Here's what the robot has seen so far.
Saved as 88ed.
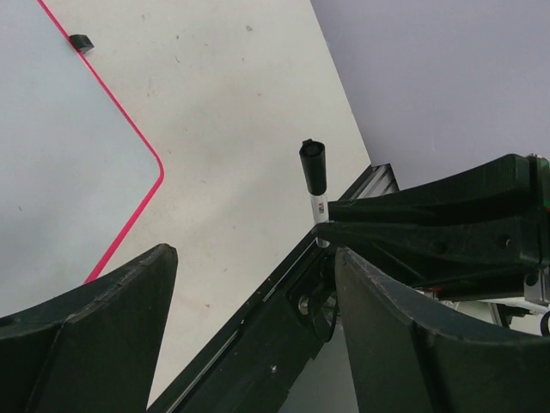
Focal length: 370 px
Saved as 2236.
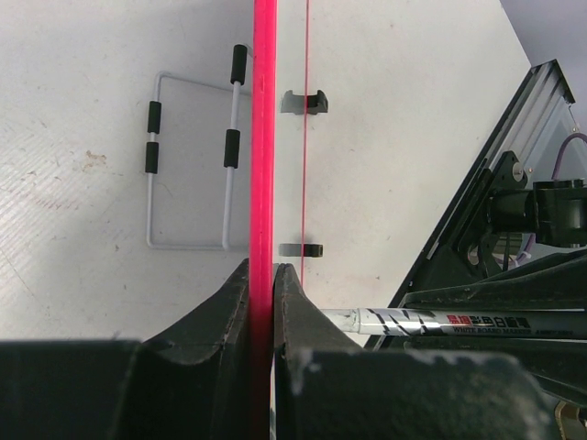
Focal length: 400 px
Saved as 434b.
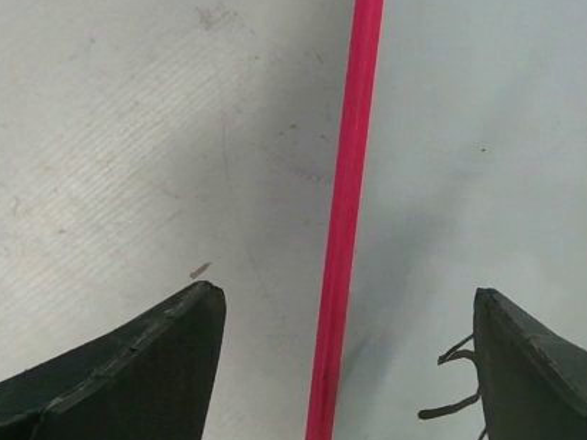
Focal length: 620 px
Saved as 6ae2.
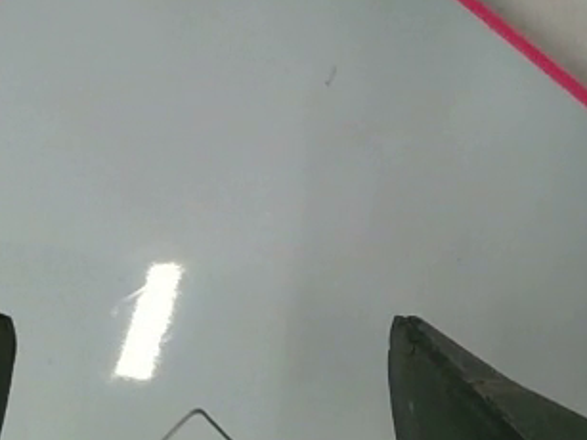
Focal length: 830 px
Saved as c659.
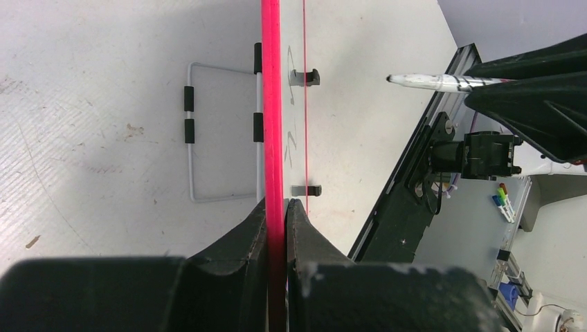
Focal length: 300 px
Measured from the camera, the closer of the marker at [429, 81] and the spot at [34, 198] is the marker at [429, 81].
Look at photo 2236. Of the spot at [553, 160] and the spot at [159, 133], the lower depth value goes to the spot at [159, 133].
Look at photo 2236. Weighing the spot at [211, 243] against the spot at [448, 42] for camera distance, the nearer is the spot at [211, 243].
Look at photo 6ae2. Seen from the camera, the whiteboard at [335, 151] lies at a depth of thirty-six centimetres.
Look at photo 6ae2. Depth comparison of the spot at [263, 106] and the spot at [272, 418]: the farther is the spot at [263, 106].
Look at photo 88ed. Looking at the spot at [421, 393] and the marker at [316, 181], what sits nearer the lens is the spot at [421, 393].
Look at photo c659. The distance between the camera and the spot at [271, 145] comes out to ten centimetres.
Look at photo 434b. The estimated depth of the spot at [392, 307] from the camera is seventeen centimetres.
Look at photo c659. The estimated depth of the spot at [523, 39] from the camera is sixty-three centimetres.
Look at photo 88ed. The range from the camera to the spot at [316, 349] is sixty centimetres.
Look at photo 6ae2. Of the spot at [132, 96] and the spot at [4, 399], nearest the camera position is the spot at [4, 399].
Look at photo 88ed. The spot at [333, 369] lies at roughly sixty-three centimetres from the camera.
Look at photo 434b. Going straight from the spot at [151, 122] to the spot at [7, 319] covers twelve centimetres.
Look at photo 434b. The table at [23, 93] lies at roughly thirty-one centimetres from the camera.
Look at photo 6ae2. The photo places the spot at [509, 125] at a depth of thirty-four centimetres.
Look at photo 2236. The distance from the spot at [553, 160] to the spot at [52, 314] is seventy-seven centimetres.
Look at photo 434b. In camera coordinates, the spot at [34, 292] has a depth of thirty-two centimetres.
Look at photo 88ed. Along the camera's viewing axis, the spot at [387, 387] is eight centimetres out.
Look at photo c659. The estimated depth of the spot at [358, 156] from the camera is forty-eight centimetres.
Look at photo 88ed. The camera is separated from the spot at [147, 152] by thirty-nine centimetres.
